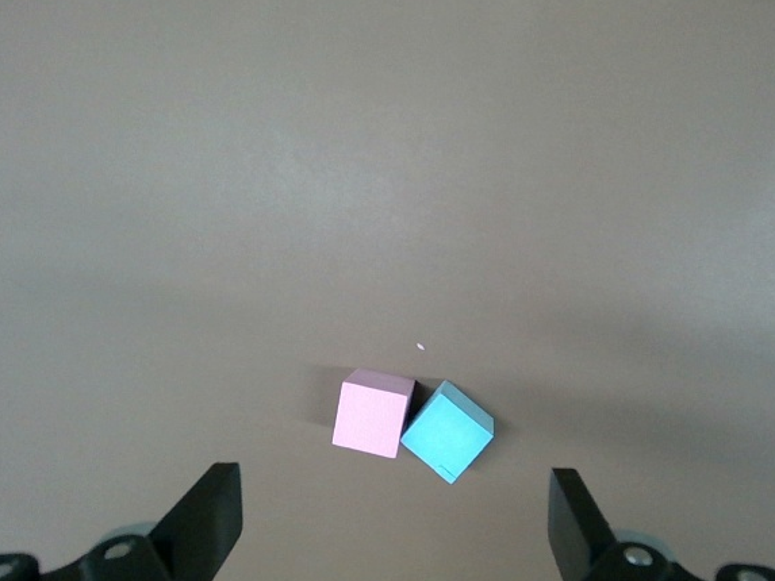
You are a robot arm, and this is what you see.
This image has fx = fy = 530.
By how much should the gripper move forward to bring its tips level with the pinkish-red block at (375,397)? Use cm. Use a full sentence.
Measured along the approach axis, the fingertips are short of the pinkish-red block at (375,397) by 30.0 centimetres.

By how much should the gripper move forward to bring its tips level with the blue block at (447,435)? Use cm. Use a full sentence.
Measured along the approach axis, the fingertips are short of the blue block at (447,435) by 29.7 centimetres.

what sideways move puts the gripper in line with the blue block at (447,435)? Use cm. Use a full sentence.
Measured sideways from the fingers, the position of the blue block at (447,435) is 2.6 centimetres to the right.

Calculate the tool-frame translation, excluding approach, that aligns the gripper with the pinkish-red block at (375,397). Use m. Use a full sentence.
In the gripper's own frame, pointing the fingers straight at the pinkish-red block at (375,397) calls for a shift of 0.038 metres to the left and 0.055 metres down.

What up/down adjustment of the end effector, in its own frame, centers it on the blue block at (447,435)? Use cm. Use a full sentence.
The TCP, moving up or down in the end effector's frame to center on the blue block at (447,435), needs to go 8.9 centimetres down.

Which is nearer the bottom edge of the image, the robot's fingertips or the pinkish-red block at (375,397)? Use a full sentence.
The robot's fingertips are closer to the bottom edge than the pinkish-red block at (375,397).

